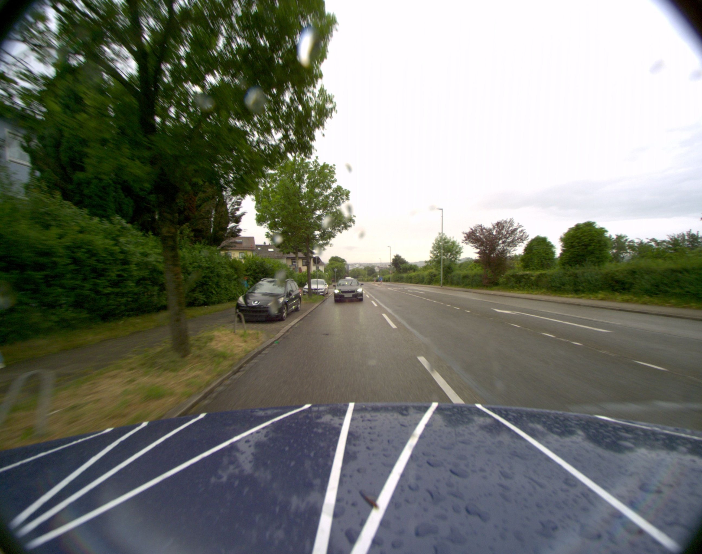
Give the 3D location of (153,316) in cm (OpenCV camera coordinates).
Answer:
(-760, 142, 941)

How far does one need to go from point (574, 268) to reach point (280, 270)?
22.0 m

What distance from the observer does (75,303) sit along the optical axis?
631 centimetres

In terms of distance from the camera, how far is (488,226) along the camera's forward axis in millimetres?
24457

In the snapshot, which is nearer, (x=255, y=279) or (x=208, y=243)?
(x=208, y=243)

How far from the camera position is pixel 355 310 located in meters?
12.4

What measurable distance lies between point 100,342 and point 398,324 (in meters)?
8.18

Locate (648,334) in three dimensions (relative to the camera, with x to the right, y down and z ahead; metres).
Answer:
(7.69, 1.42, 6.40)

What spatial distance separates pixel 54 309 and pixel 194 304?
248 inches

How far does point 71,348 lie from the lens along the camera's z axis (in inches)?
226

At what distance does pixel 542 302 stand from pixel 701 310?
5.47 metres

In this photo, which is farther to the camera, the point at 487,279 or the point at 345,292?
the point at 487,279

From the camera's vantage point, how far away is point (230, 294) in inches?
551

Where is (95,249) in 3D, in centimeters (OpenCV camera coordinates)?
(-673, -81, 646)

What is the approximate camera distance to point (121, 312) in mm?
8336

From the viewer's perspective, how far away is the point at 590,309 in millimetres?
10984

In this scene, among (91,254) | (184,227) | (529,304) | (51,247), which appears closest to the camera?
(51,247)

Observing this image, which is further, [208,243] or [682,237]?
[682,237]

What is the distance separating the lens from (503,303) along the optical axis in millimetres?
13211

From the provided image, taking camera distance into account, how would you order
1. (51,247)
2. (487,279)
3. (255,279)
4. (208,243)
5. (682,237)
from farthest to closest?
(682,237), (487,279), (255,279), (208,243), (51,247)

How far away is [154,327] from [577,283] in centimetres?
2150

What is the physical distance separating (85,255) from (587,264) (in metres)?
23.6

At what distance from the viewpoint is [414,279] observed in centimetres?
4938
